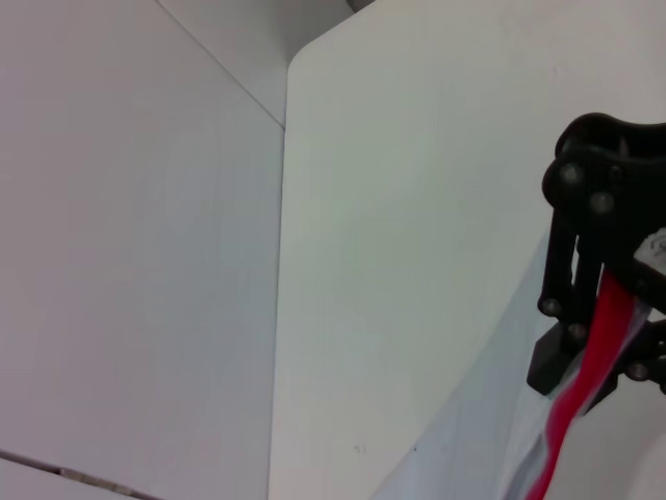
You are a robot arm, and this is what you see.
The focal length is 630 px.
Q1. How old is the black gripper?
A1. Can't tell from the photo

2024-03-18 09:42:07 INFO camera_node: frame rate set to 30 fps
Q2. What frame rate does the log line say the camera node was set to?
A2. The frame rate was set to 30 fps.

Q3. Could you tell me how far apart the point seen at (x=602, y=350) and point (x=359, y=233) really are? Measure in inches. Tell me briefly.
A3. Best guess: 13.7 inches.

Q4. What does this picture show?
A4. A black robotic gripper with a long red strip at its jaws is over a plain white surface beside pale grey panels.

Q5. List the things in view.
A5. black gripper, red strip, white surface, pale grey panels

